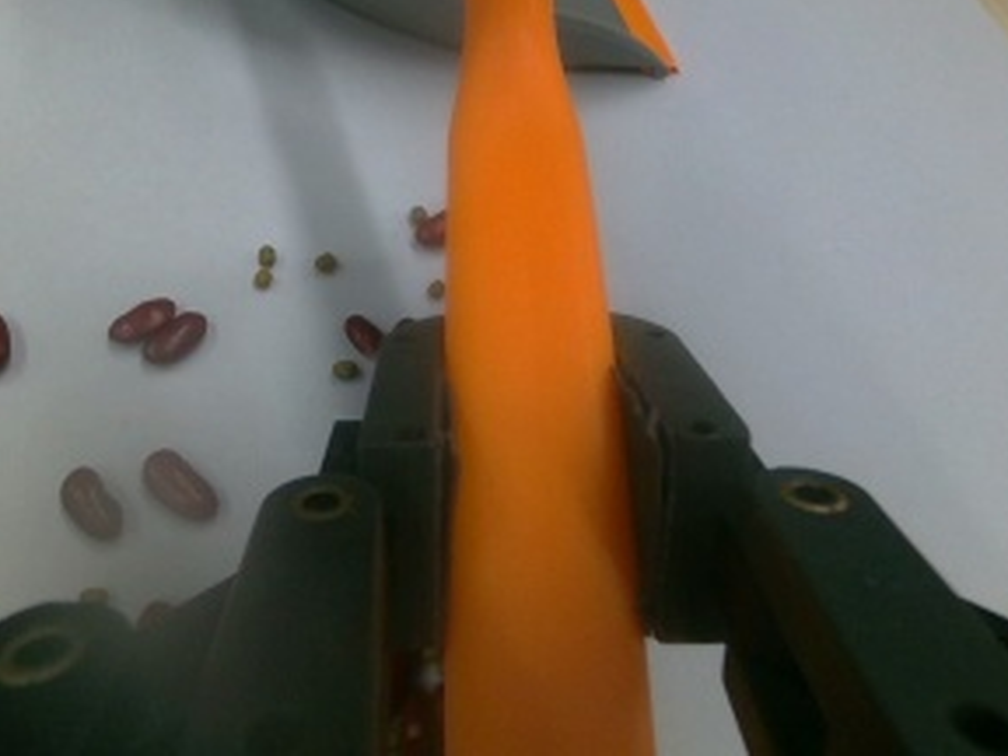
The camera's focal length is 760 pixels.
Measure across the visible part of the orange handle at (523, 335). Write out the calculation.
True span ≈ 2.0 cm
Edges: (446, 335), (610, 335)
Span in the image = 610 − 446 = 164 px
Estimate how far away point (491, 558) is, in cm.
7.9
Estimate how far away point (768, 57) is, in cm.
26.2
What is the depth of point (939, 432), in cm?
19.1
